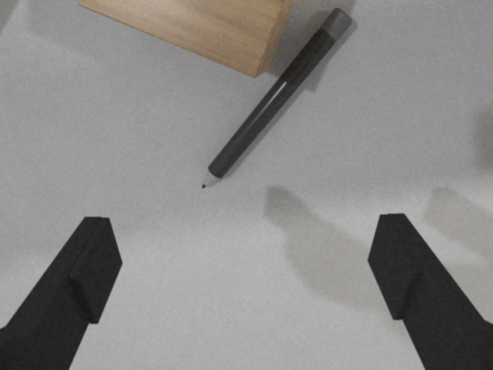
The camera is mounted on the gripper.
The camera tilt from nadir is 25°.
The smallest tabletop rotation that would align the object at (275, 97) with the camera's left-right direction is 52°.
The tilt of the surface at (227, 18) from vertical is 90°.
